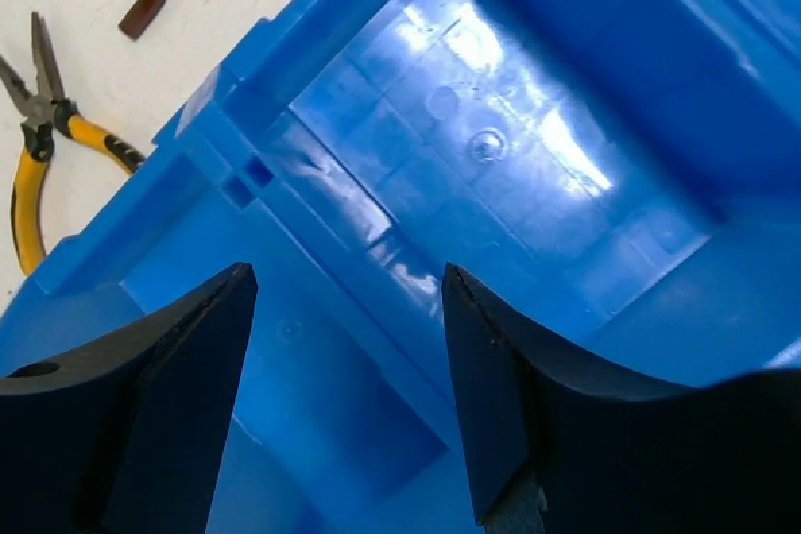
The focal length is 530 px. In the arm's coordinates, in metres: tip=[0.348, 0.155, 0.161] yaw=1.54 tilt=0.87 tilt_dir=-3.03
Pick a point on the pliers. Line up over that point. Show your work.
Pliers: at (47, 109)
Where the gripper would land: (404, 240)
Offset right in the picture ~ -0.217 m
Offset up in the picture ~ 0.076 m
Picture right, in the arm's axes = (cos(yaw), sin(yaw)) = (cos(1.54), sin(1.54)) = (0.031, 1.000)
Picture up, in the arm's axes = (-sin(yaw), cos(yaw)) = (-1.000, 0.031)
Move = offset right * picture right + offset up * picture up = -0.217 * (0.031, 1.000) + 0.076 * (-1.000, 0.031) = (-0.083, -0.215) m
Target = tip + move = (0.348, 0.155) + (-0.083, -0.215) = (0.265, -0.060) m
Length of the move = sqrt((-0.083)**2 + (-0.215)**2) = 0.230 m
Lined up before the move (within 0.02 m)? 0.230 >= 0.02, so no
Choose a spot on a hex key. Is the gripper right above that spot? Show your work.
Hex key: at (140, 15)
Where the gripper would land: (404, 240)
Offset right in the picture ~ -0.154 m
Offset up in the picture ~ 0.129 m
Picture right, in the arm's axes = (cos(yaw), sin(yaw)) = (cos(1.54), sin(1.54)) = (0.031, 1.000)
Picture up, in the arm's axes = (-sin(yaw), cos(yaw)) = (-1.000, 0.031)
Move = offset right * picture right + offset up * picture up = -0.154 * (0.031, 1.000) + 0.129 * (-1.000, 0.031) = (-0.134, -0.150) m
Target = tip + move = (0.348, 0.155) + (-0.134, -0.150) = (0.214, 0.005) m
Length of the move = sqrt((-0.134)**2 + (-0.150)**2) = 0.201 m
Lined up (within 0.02 m)? 0.201 >= 0.02, so no
